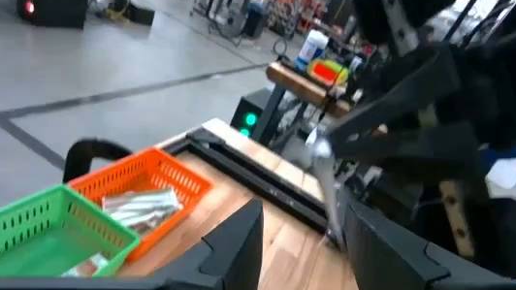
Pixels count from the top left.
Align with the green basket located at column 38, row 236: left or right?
left
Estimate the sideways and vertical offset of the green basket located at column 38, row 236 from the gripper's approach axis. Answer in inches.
left by 10.6 in / down by 5.1 in
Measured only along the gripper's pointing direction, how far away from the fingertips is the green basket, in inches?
7.4 in
